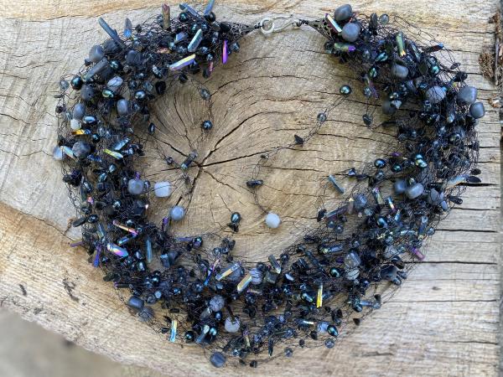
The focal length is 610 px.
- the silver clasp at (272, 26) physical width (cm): 0.9
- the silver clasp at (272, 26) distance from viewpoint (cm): 33.7
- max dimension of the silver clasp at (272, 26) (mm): 22
